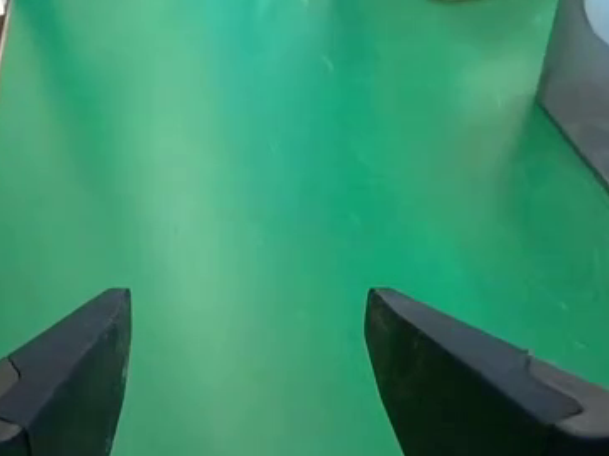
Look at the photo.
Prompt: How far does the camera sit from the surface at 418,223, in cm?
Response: 27.0 cm.

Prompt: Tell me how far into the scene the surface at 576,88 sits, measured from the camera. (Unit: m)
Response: 0.289 m.

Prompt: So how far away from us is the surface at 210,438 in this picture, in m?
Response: 0.200 m.

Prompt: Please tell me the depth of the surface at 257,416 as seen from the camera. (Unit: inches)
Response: 8.1 in.

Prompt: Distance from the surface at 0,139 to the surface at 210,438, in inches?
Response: 9.0 in.

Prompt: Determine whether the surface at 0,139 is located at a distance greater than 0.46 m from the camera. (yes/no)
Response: No.

